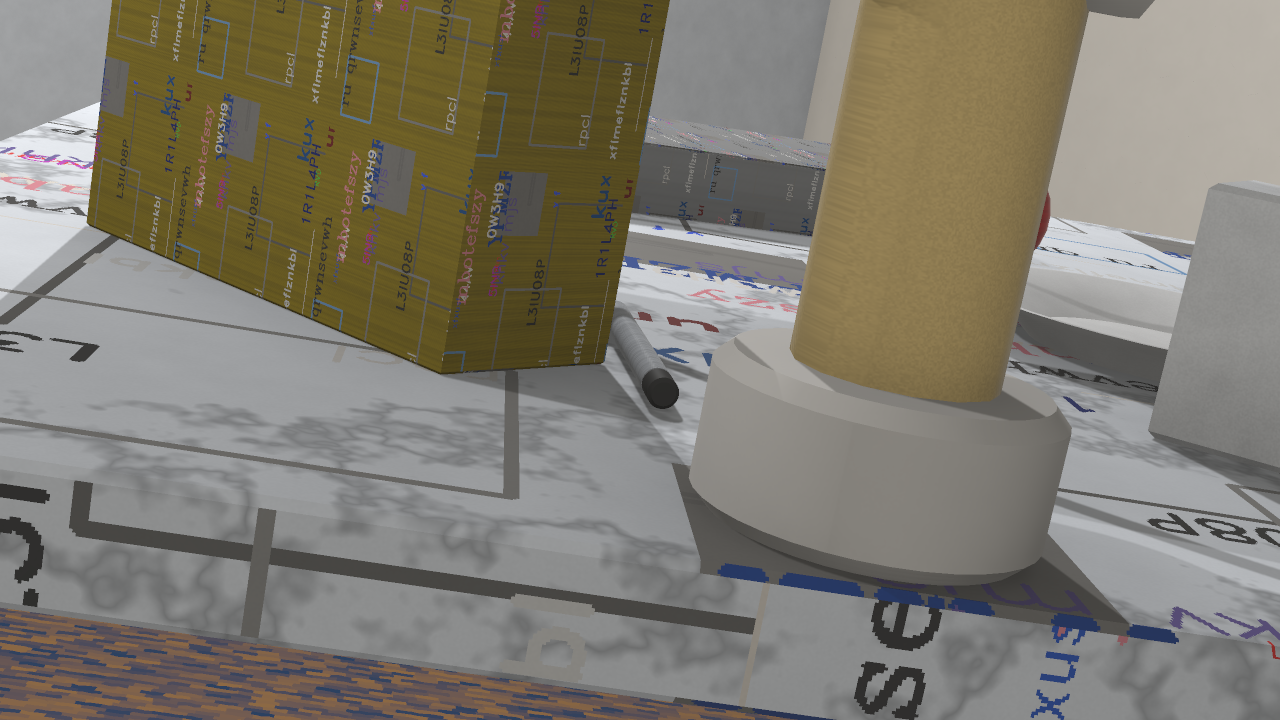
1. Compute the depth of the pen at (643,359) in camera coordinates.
roughly 0.479 metres
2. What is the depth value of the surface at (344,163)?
roughly 0.474 metres
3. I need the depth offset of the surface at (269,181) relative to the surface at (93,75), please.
roughly -2.936 metres
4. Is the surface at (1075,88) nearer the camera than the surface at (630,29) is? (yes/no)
no
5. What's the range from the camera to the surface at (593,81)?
roughly 0.464 metres
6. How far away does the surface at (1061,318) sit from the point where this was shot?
roughly 0.706 metres
